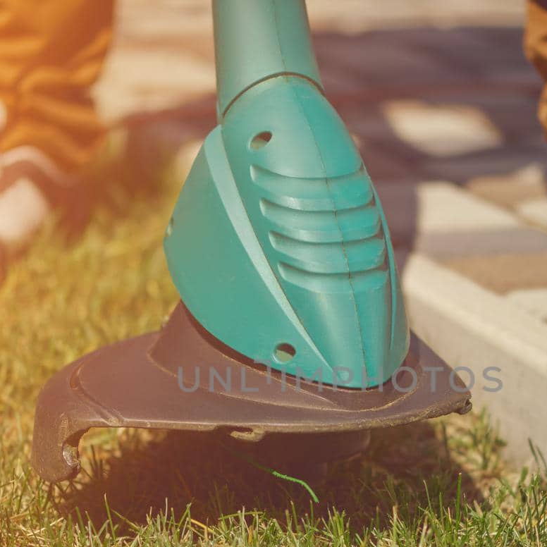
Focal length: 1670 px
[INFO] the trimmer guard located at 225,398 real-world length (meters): 0.246
